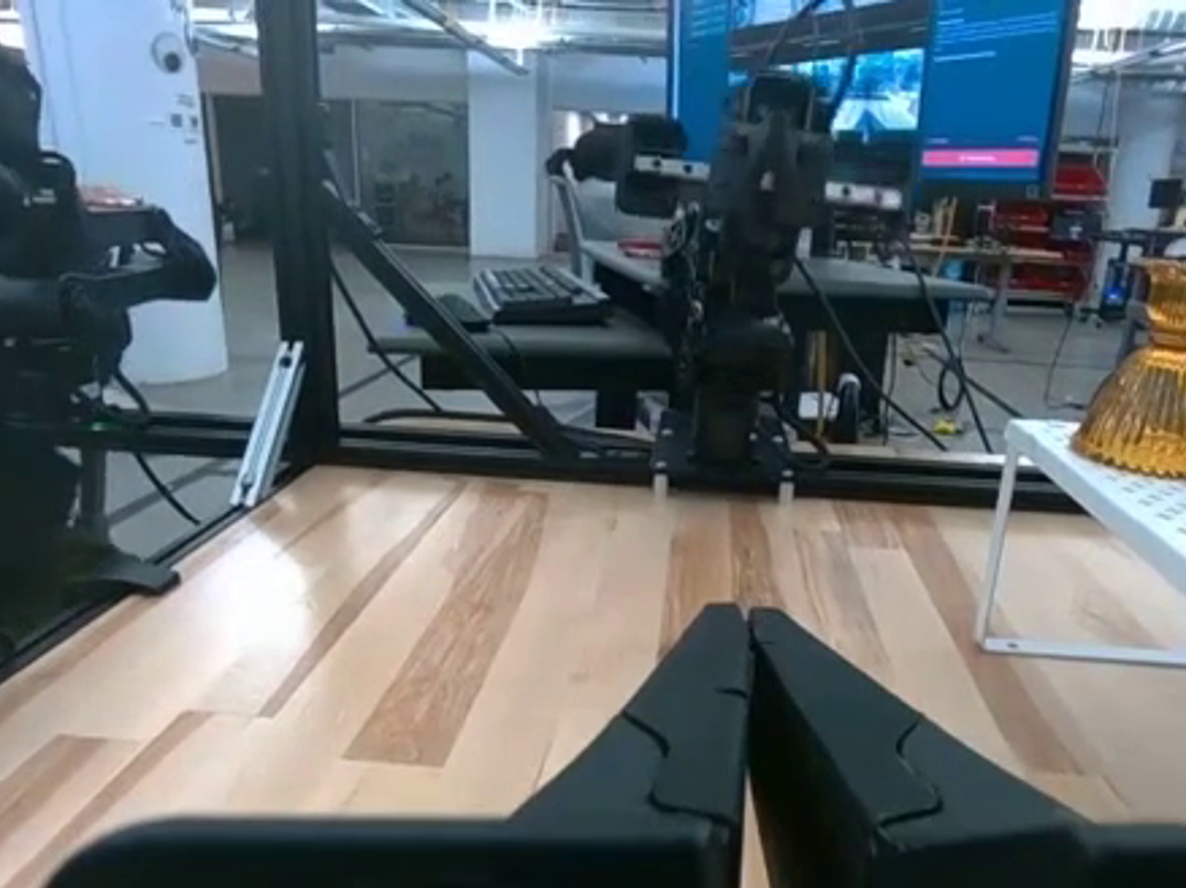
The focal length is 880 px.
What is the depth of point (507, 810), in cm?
35.7
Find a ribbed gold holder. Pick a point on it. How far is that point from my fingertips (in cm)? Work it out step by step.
Where the fingertips would meet: at (752, 646), depth ≈ 10.9 cm
Ribbed gold holder: at (1152, 431), depth ≈ 38.9 cm
Forward = object depth - fingertip depth = 38.9 - 10.9 = 28.0 cm
Right of the fingertips ≈ 20.5 cm
Down from the fingertips ≈ -4.7 cm
Straight-line distance = √(forward² + right² + down²) = √(28.0² + 20.5² + (-4.7)²) = 35.0 cm
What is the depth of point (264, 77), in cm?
66.3
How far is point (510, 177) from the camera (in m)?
4.072
